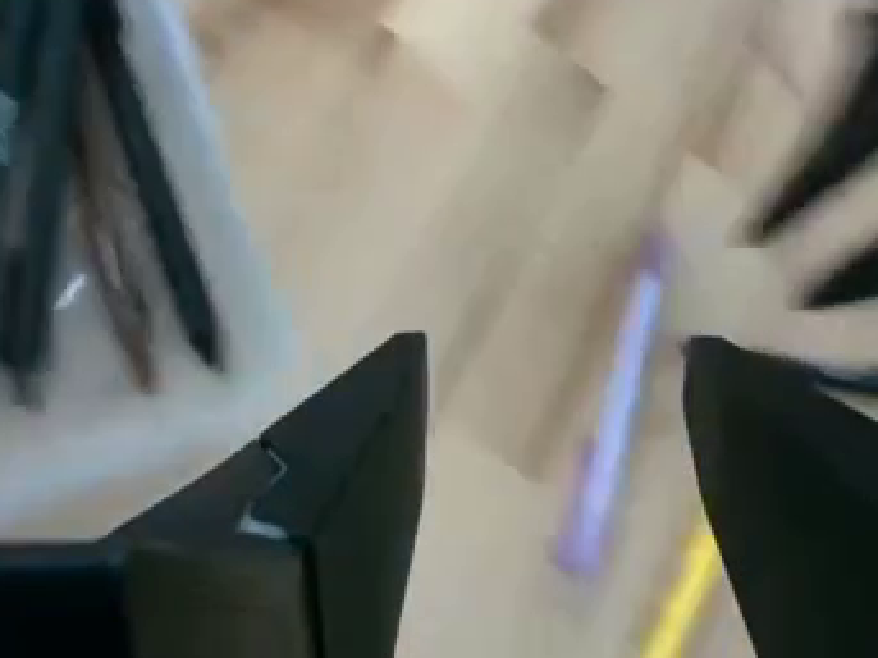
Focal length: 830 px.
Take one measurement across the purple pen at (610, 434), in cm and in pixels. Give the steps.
Physical span ≈ 12.4 cm
Edge pixels: (573, 571), (664, 242)
Apparent span = √((664 - 573)² + (571 - 242)²) = 341 px
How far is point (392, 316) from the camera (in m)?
0.266
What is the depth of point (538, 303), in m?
0.289
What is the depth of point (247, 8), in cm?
27.4
